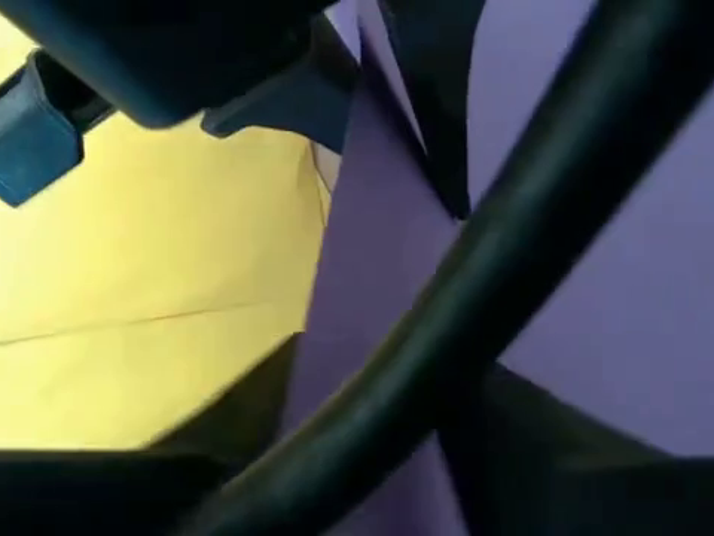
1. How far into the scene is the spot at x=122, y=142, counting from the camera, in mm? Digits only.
241
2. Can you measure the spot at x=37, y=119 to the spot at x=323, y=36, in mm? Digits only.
63
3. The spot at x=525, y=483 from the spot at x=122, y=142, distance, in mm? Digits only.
245
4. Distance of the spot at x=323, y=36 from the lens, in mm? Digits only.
107
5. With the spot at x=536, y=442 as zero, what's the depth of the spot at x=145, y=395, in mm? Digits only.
175
